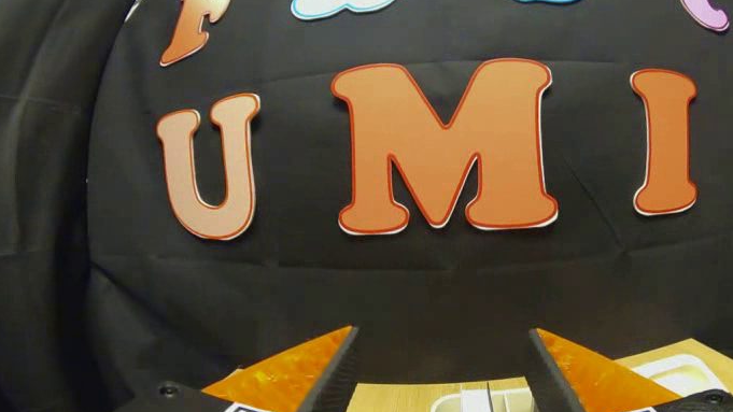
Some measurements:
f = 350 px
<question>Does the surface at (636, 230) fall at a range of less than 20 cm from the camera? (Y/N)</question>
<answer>N</answer>
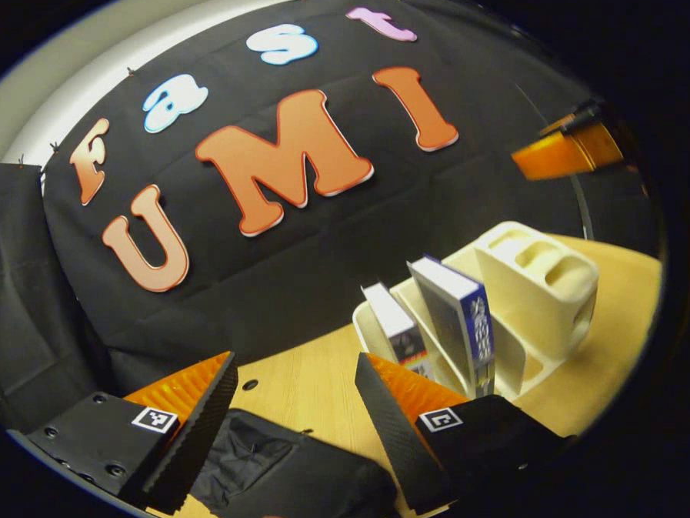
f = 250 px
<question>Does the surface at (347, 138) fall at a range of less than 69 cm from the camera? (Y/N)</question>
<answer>Y</answer>
